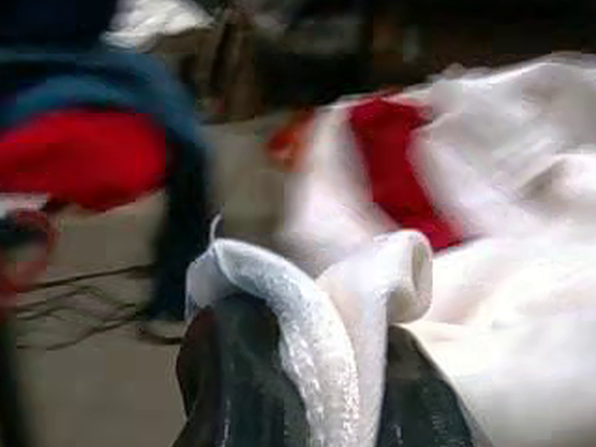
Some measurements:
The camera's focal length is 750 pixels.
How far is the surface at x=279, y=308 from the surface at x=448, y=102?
about 35.5 cm
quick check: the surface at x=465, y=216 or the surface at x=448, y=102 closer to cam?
the surface at x=465, y=216
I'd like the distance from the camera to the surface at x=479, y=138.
about 39.9 cm
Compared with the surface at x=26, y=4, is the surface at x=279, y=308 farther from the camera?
no
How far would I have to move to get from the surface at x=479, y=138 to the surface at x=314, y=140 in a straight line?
about 8.5 cm
